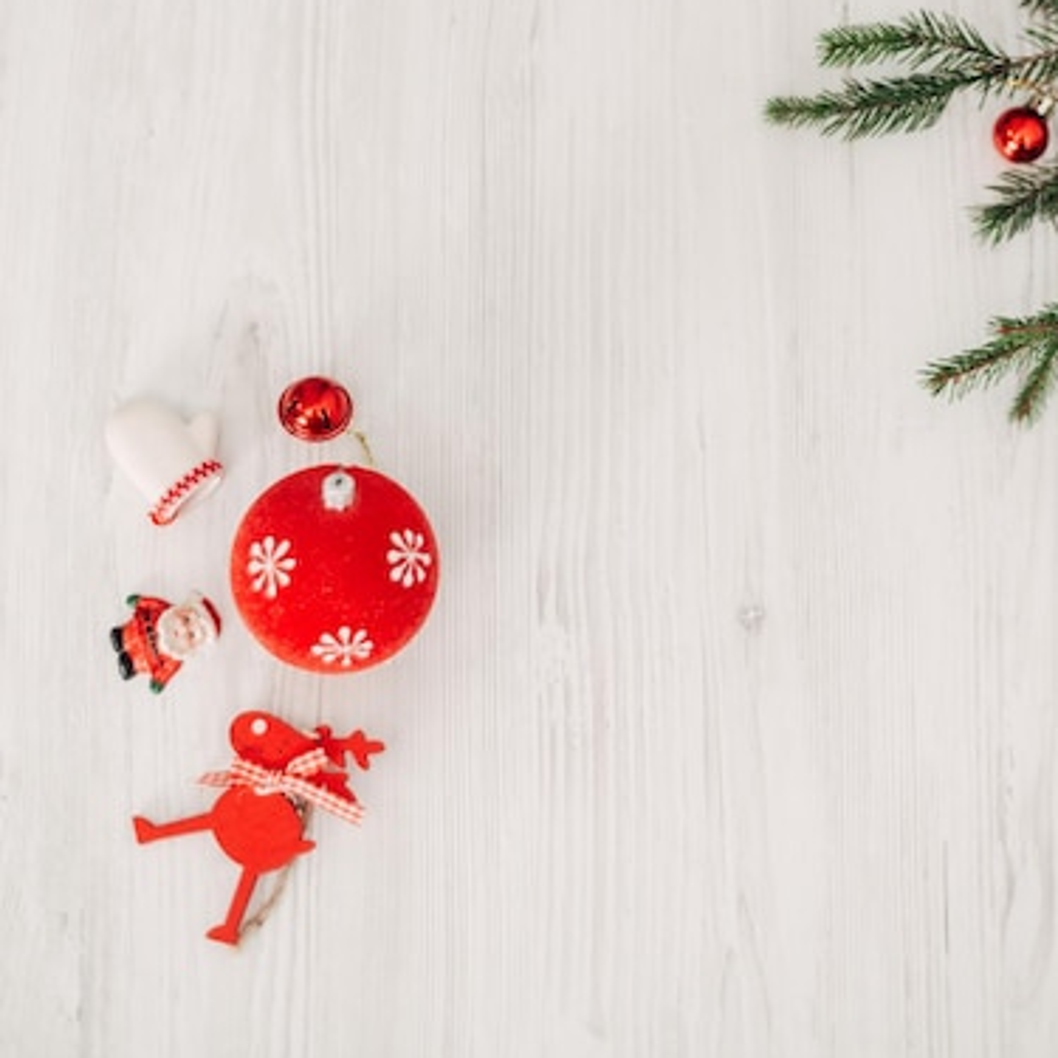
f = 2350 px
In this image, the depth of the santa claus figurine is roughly 88 centimetres.
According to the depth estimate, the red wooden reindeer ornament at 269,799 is 88 centimetres from the camera.
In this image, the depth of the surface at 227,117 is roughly 95 centimetres.
